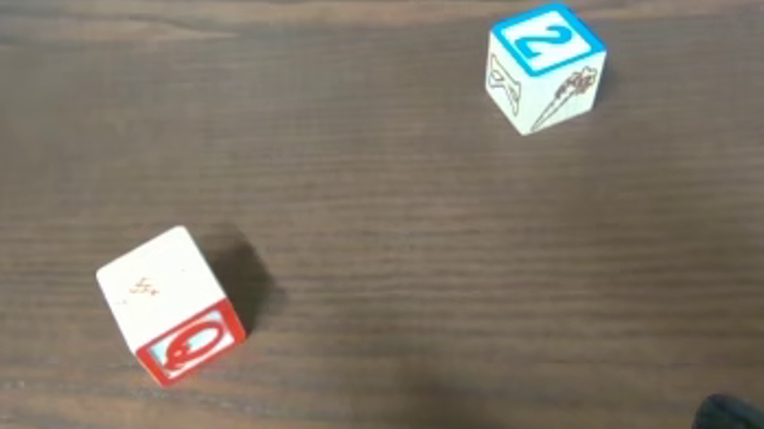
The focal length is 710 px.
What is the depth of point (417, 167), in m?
0.256
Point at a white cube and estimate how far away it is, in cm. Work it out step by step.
Location: (546, 62)
Edge pixels: (489, 89), (600, 43)
Size in the image = sqrt((600 - 489)^2 + (89 - 43)^2) = 120 px
Actual size ≈ 4.2 cm
Distance from the camera = focal length * actual size / size in the image = 710 * 4.2 / 120 = 24.9 cm
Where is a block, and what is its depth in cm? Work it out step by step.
Location: (167, 298)
Edge pixels: (136, 250), (202, 363)
Size in the image = sqrt((202 - 136)^2 + (363 - 250)^2) = 131 px
Actual size ≈ 4.0 cm
Distance from the camera = focal length * actual size / size in the image = 710 * 4.0 / 131 = 21.7 cm
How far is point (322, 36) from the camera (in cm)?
30.2
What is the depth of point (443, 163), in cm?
25.6
